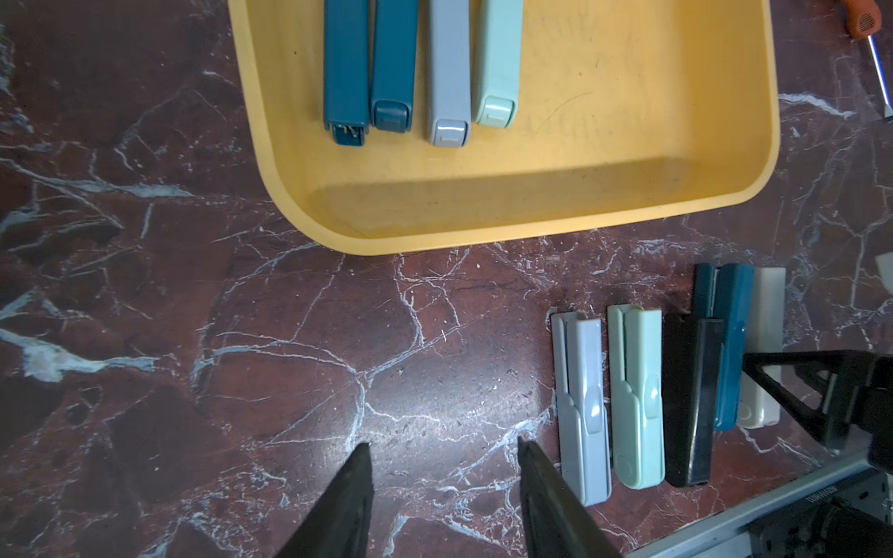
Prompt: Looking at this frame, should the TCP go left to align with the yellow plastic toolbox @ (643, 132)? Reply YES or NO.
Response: NO

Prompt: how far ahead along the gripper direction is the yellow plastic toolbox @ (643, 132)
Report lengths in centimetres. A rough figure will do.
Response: 25 centimeters

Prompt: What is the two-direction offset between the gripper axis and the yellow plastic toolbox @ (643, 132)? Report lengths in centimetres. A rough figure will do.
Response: right by 18 centimeters, up by 7 centimeters

